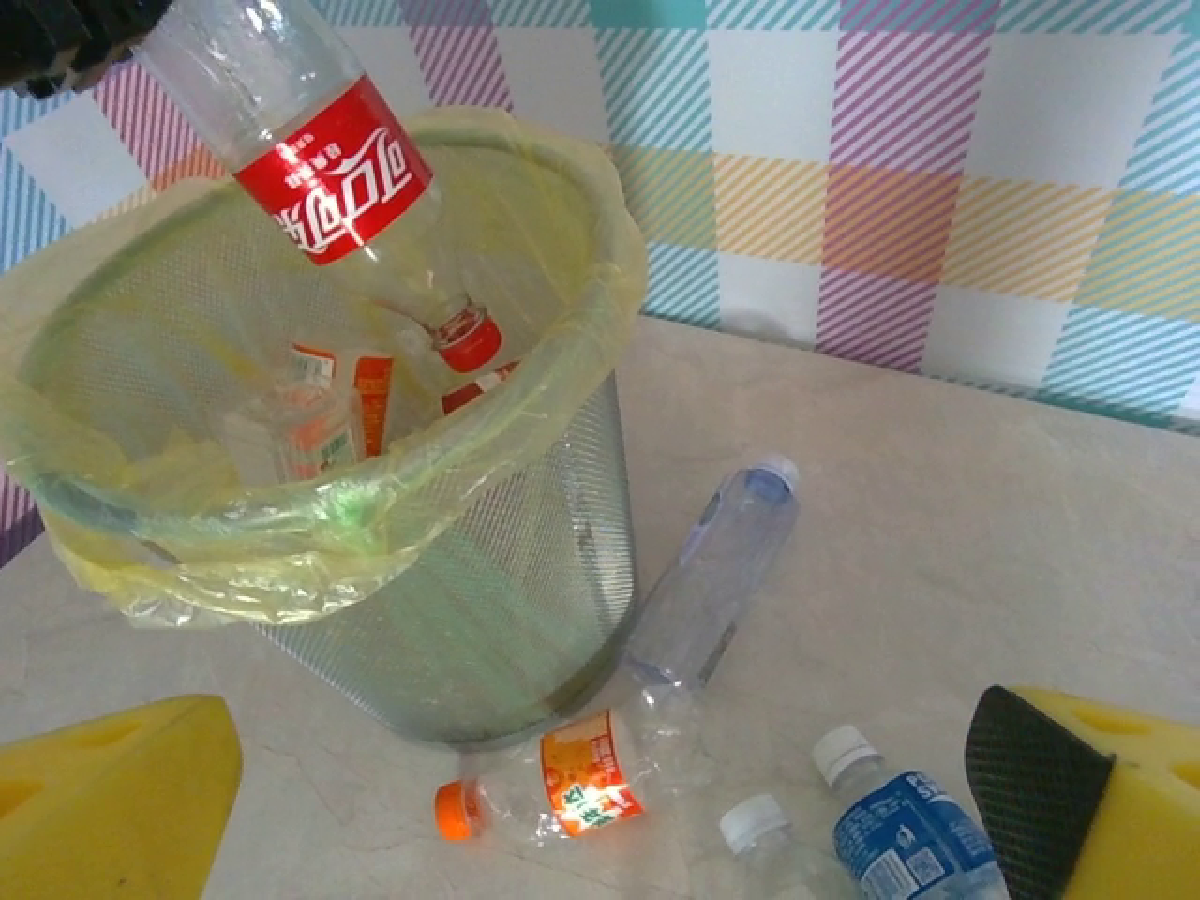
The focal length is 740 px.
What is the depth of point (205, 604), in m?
0.261
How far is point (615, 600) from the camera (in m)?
0.433
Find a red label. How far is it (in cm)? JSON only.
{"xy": [347, 173], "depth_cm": 26.8}
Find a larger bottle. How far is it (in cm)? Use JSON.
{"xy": [272, 89], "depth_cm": 24.6}
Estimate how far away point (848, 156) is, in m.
0.510
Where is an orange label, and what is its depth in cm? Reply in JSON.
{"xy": [589, 792], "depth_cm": 37.7}
